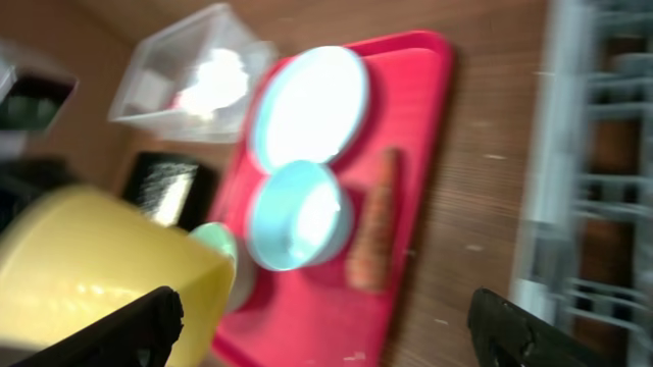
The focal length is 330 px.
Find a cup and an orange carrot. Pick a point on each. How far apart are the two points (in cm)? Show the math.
Cup: at (102, 275), depth ≈ 15.7 cm
Orange carrot: at (372, 220), depth ≈ 30.3 cm
Offset in the image plane ≈ 15.1 cm
Depth offset = 30.3 - 15.7 = 14.6 cm
Straight-line distance = √(offset in the image plane² + depth offset²) = √(15.1² + 14.6²) = 21.0 cm
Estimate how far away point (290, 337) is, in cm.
34.9
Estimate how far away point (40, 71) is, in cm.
17.7
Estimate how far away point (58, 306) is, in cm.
15.3
